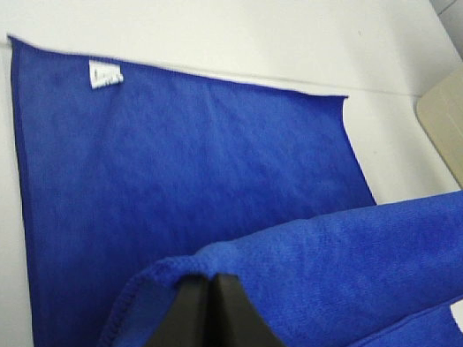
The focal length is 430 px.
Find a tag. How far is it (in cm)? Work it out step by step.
Position in the image: (105, 76)
Endpoints: (89, 74), (122, 74)
Apparent size = 122 − 89 = 33 px
Physical size ≈ 2.6 cm
Depth = focal length × physical size ÷ apparent size = 430 × 2.6 ÷ 33 = 33.9 cm
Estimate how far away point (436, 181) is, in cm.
52.8
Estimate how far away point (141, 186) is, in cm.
31.7
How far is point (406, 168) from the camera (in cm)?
50.8
